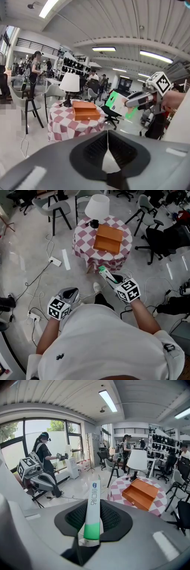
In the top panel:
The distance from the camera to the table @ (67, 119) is 0.5 m.
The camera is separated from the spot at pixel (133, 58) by 3.1 m.
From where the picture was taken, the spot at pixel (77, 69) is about 3.6 m away.
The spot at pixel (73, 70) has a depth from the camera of 3.4 m.
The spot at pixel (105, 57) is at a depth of 4.1 m.
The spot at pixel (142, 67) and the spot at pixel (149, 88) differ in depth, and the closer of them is the spot at pixel (149, 88).
